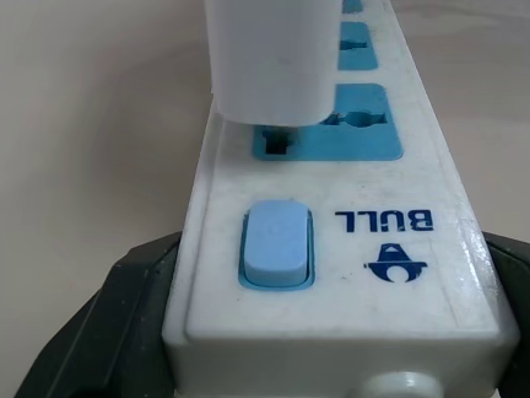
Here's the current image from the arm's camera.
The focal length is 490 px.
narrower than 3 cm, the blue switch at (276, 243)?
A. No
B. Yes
B
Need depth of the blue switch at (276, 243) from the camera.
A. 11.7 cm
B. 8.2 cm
B
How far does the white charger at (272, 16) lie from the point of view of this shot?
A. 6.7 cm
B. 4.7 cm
A
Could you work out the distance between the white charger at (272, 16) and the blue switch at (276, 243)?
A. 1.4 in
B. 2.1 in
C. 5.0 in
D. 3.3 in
A
